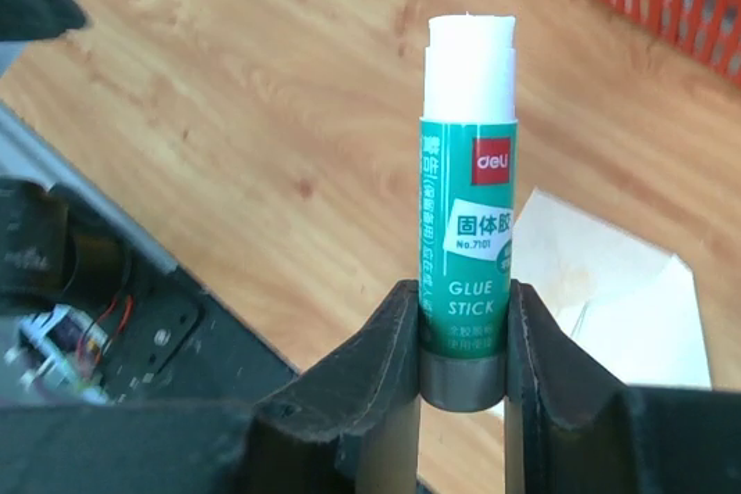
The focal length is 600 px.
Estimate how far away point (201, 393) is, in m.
0.471
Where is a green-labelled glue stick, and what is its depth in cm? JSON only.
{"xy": [468, 120], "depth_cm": 10.9}
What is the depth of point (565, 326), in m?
0.432
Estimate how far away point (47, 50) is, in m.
0.581
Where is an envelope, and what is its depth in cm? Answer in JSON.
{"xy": [615, 283], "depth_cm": 43.2}
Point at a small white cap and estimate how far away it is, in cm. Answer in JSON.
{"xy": [472, 50], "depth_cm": 10.7}
